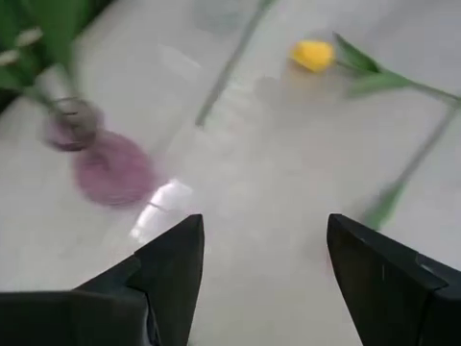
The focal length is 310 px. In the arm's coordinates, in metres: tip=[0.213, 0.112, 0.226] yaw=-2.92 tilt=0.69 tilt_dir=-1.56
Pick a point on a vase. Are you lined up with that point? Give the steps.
Vase: at (105, 164)
Where the gripper would land if it went straight down: (211, 265)
Offset right in the picture: about -0.114 m
Offset up in the picture: about 0.099 m
Picture right, in the arm's axes = (cos(yaw), sin(yaw)) = (cos(-2.92), sin(-2.92)) = (-0.976, -0.220)
Picture up, in the arm's axes = (-sin(yaw), cos(yaw)) = (0.220, -0.976)
Move = offset right * picture right + offset up * picture up = -0.114 * (-0.976, -0.220) + 0.099 * (0.220, -0.976) = (0.133, -0.072) m
New position = tip + move = (0.213, 0.112) + (0.133, -0.072) = (0.346, 0.040) m
Distance to move = sqrt(0.133^2 + (-0.072)^2) = 0.151 m
Lined up (within 0.02 m)? 0.151 >= 0.02, so no
